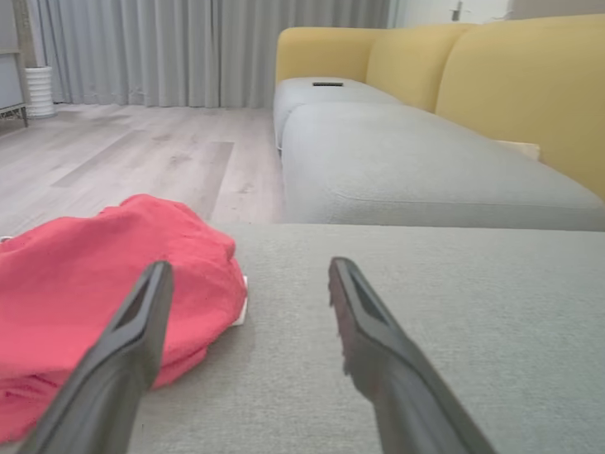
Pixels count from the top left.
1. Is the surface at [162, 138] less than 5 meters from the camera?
Yep
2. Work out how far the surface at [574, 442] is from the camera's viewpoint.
0.252 meters
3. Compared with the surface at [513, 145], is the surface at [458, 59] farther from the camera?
Yep
